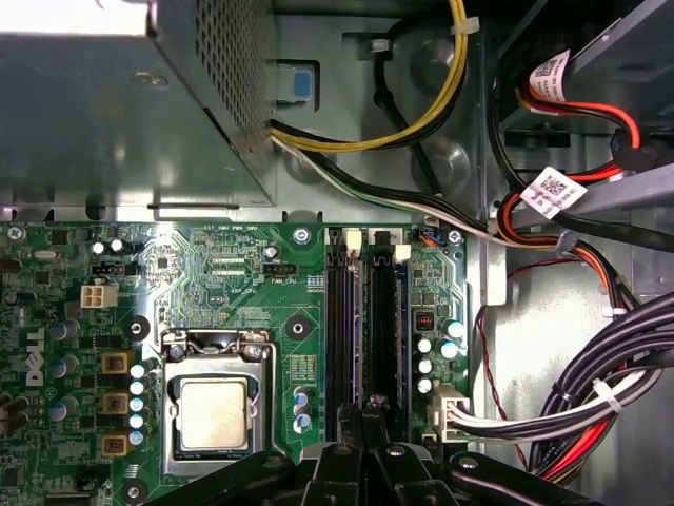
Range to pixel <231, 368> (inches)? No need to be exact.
About 7 inches.
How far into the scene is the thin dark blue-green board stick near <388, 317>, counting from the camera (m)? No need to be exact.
About 0.18 metres.
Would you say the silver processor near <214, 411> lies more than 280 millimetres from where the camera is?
Nope.
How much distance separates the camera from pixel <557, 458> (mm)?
About 148 millimetres.
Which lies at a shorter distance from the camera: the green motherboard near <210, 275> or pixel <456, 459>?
Pixel <456, 459>.
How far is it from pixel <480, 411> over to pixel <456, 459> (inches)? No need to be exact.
About 4 inches.
